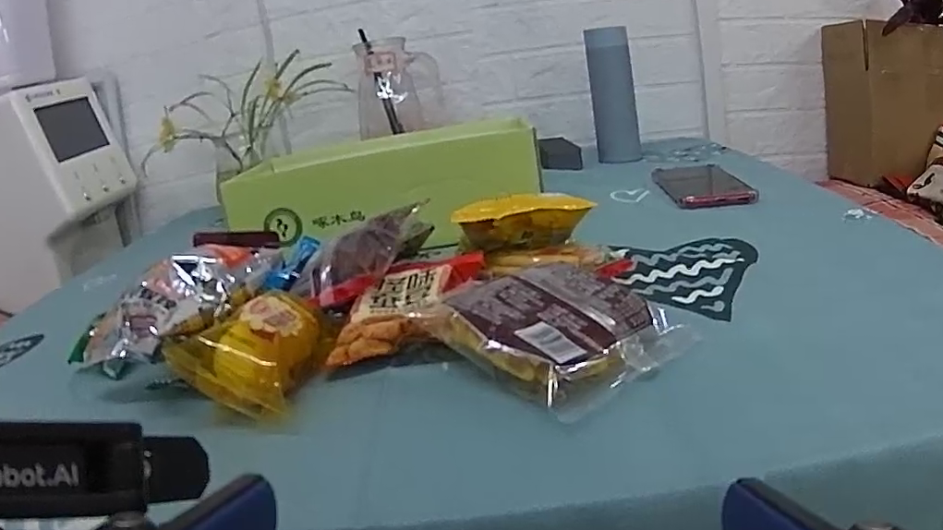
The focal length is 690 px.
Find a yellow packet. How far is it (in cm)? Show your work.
Pixel: (522, 220)
Opposite edges: (460, 226), (583, 217)
Size in pixels = √((583 - 460)² + (226 - 217)²) = 123 px
Real size ≈ 8.3 cm
Depth = focal length · real size / size in pixels = 690 · 8.3 / 123 = 46.6 cm
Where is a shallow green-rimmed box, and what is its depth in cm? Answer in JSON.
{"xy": [322, 191], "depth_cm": 56.9}
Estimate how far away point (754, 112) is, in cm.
103.4
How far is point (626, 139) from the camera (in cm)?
89.2
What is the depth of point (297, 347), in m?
0.353
